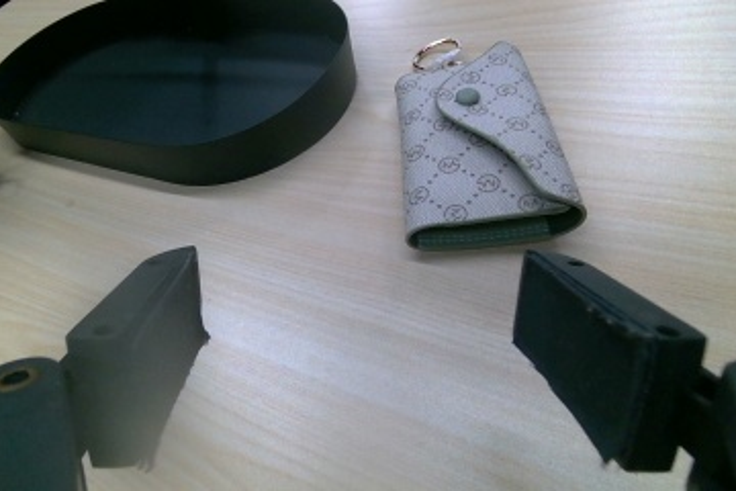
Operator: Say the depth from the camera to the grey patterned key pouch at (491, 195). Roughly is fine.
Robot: 17 centimeters
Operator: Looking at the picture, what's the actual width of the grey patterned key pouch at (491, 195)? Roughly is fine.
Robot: 6 centimeters
